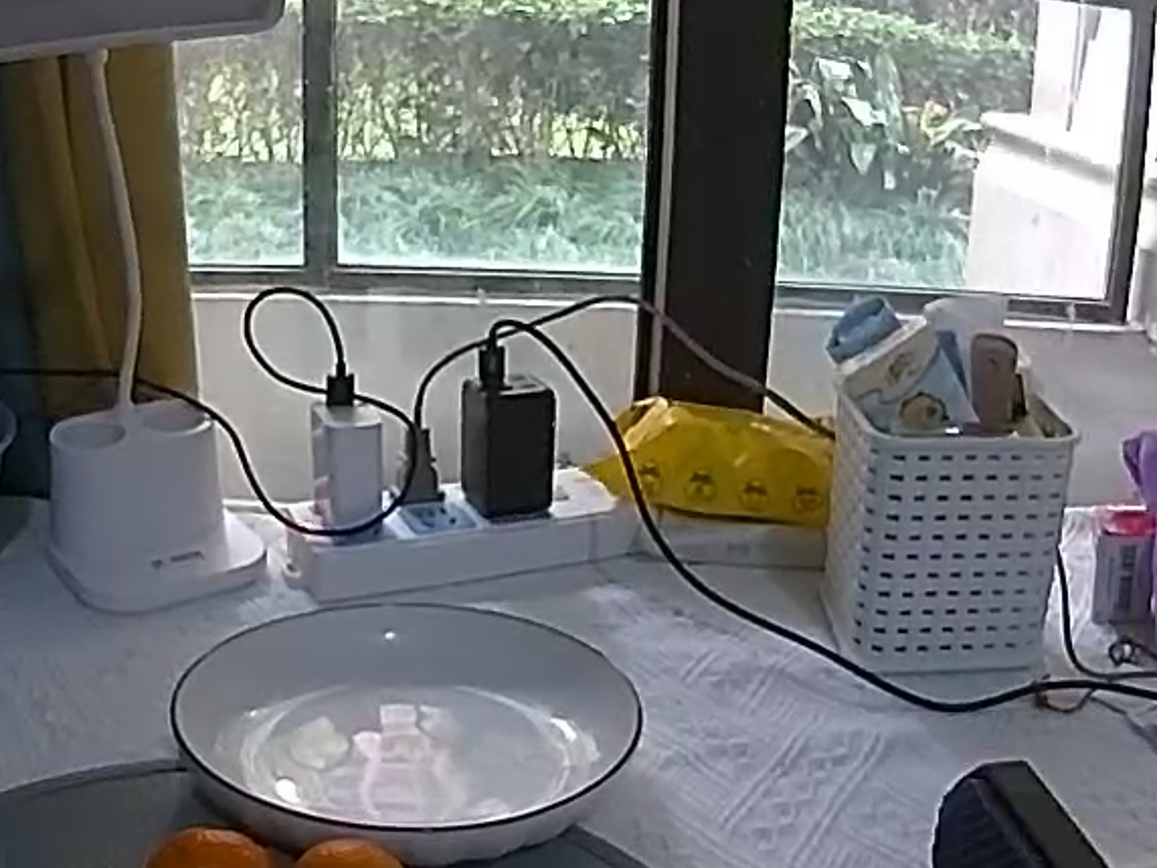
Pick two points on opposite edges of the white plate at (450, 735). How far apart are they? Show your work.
Real size ≈ 17.3 cm
Opposite edges: (175, 697), (623, 763)
Apparent size = √((623 − 175)² + (763 − 697)²) = 453 px
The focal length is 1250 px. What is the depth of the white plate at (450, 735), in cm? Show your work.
Depth = focal length × real size ÷ apparent size = 1250 × 17.3 ÷ 453 = 47.7 cm
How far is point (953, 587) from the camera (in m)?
0.52
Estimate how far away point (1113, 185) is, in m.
1.97
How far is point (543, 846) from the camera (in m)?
0.42
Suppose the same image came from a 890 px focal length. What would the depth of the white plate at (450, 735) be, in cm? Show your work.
Depth = focal length × real size ÷ apparent size = 890 × 17.3 ÷ 453 = 34.0 cm
